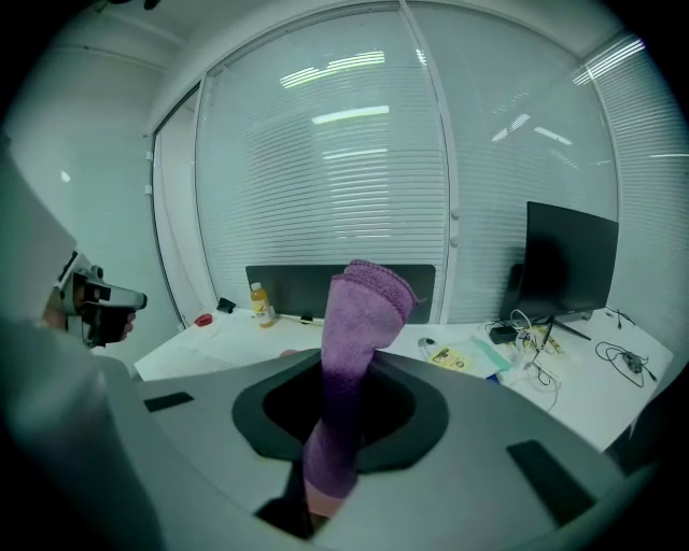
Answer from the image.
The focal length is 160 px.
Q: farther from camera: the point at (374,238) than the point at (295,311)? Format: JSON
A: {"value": false}
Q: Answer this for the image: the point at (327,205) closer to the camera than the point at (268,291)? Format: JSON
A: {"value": true}
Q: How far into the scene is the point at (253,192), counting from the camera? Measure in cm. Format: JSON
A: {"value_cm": 62.0}
